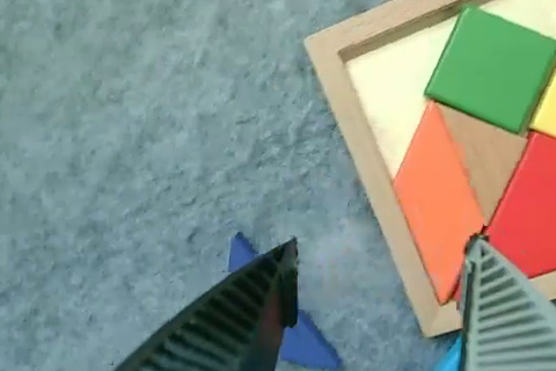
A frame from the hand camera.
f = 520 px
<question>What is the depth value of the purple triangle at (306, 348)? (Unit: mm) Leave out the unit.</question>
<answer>198</answer>
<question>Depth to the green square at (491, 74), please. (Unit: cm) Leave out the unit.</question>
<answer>18.1</answer>
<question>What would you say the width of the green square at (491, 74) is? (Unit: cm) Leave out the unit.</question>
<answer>3.5</answer>
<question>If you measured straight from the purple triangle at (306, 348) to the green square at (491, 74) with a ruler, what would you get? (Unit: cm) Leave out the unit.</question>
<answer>12.0</answer>
